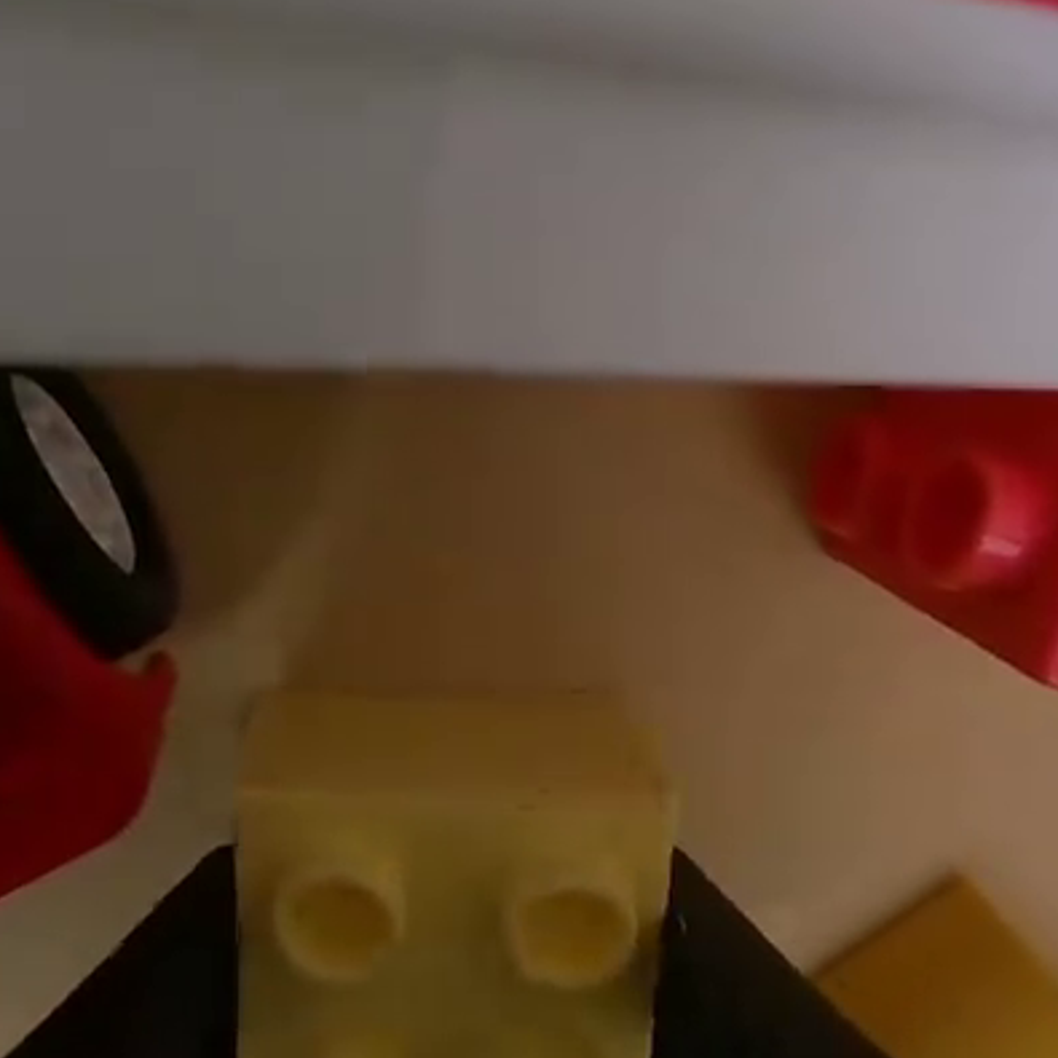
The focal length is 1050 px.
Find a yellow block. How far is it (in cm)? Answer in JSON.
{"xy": [456, 901], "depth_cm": 7.9}
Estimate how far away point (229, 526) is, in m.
0.090
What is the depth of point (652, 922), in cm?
8.0
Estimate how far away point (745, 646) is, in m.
0.094
